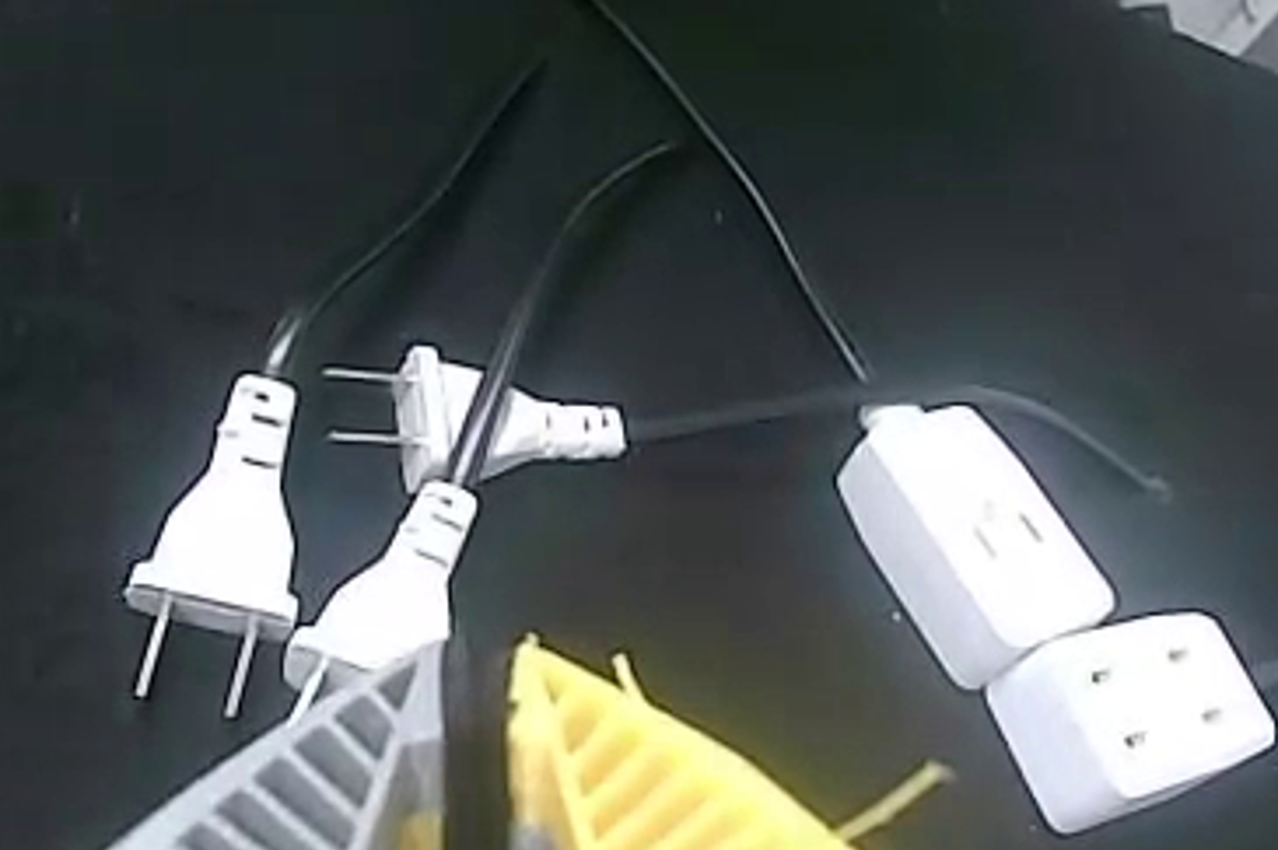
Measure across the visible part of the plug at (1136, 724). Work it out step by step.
Real span ≈ 2.9 cm
Edges: (1092, 630), (1170, 794)
Span in pixels = √((1170 − 1092)² + (794 − 630)²) = 182 px
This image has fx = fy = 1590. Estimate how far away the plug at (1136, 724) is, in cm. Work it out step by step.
Depth = focal length × real span / span in pixels = 1590 × 2.9 / 182 = 25.3 cm
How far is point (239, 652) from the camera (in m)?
0.23
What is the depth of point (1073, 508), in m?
0.32
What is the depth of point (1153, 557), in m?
0.32
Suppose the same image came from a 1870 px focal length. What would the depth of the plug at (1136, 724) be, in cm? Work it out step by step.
Depth = focal length × real span / span in pixels = 1870 × 2.9 / 182 = 29.8 cm
